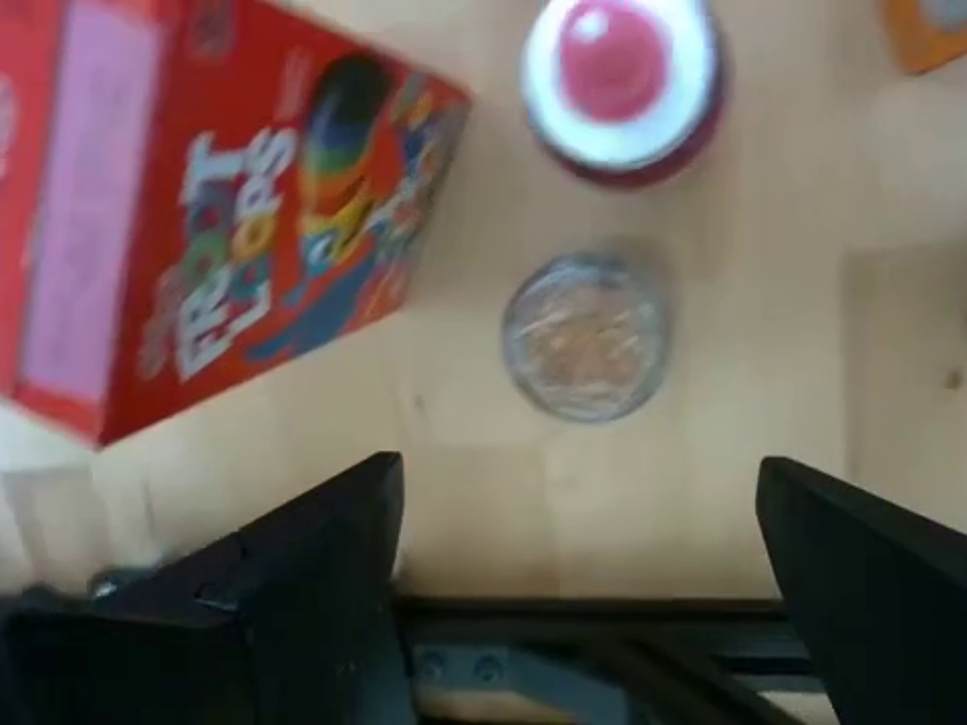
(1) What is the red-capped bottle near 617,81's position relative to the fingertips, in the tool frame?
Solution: right: 0.004 m; up: 0.062 m; forward: 0.003 m
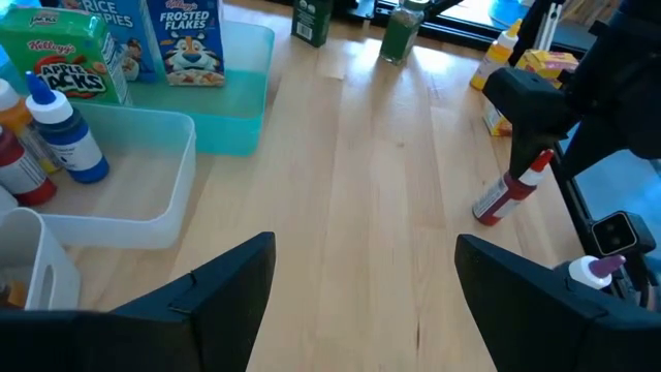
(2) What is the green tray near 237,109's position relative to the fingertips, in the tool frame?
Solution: left: 0.140 m; up: 0.004 m; forward: 0.357 m
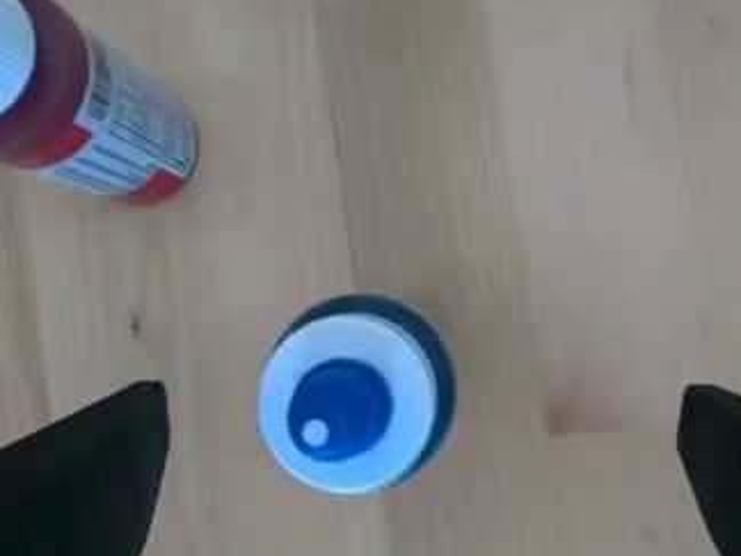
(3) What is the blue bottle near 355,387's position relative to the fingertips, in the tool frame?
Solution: left: 0.012 m; up: 0.005 m; back: 0.001 m
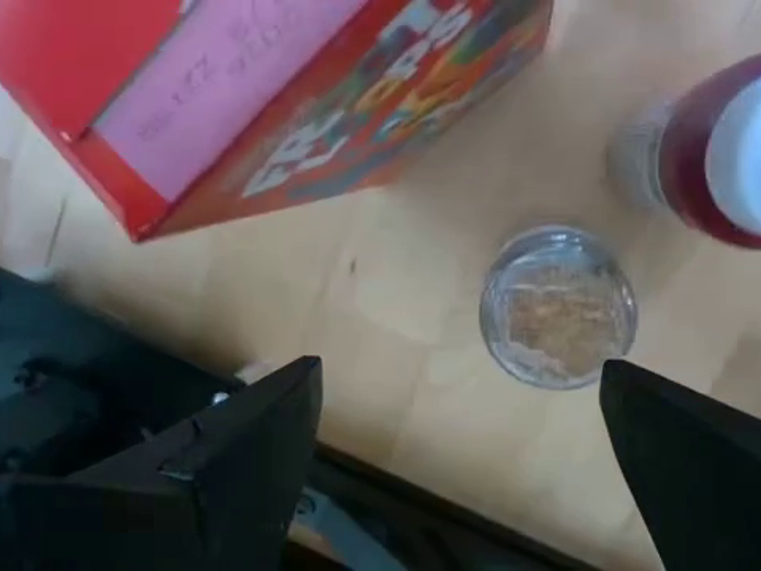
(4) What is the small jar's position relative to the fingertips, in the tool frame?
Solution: right: 0.025 m; up: 0.009 m; forward: 0.020 m
